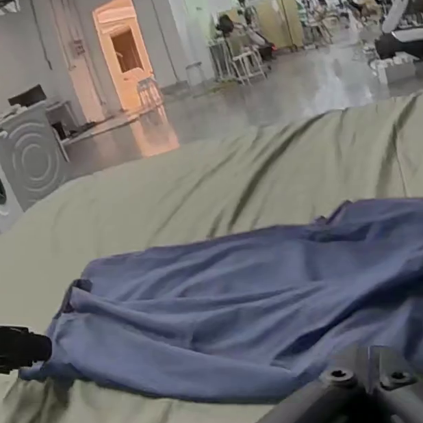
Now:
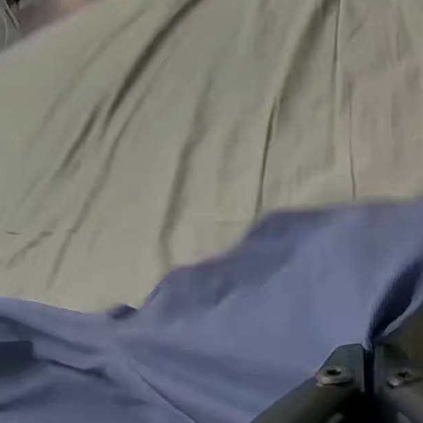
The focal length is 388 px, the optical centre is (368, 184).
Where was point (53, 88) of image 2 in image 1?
[156, 210]
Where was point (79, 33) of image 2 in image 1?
[165, 172]
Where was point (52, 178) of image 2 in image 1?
[182, 268]
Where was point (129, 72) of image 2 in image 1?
[236, 201]
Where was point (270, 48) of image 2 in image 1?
[354, 186]
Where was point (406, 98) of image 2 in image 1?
out of view
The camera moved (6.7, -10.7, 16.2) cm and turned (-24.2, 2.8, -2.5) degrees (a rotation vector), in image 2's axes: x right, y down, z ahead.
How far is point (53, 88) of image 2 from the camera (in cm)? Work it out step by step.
Match in image 1: (156, 210)
Lens distortion: too large to triangulate
Estimated depth ≈ 52.6 cm
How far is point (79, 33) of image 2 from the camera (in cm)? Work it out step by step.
Match in image 1: (165, 172)
Lens distortion: too large to triangulate
Estimated depth ≈ 69.4 cm
